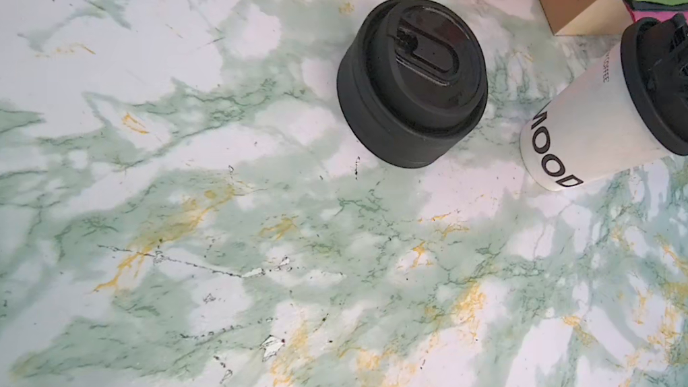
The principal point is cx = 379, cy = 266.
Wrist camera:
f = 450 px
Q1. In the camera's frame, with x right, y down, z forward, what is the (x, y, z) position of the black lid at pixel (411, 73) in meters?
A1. (0.001, -0.088, 0.254)

